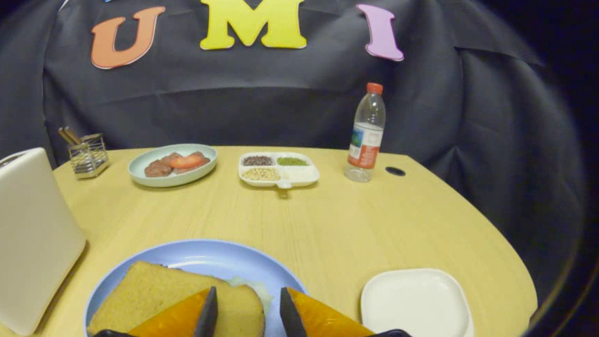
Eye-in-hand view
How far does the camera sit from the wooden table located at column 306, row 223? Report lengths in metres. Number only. 0.310
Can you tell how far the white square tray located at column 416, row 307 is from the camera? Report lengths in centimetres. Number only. 16.7
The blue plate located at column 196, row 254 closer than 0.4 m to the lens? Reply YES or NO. YES.
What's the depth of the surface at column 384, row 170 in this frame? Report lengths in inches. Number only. 21.7
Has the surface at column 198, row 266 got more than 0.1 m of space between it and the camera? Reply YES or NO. YES.
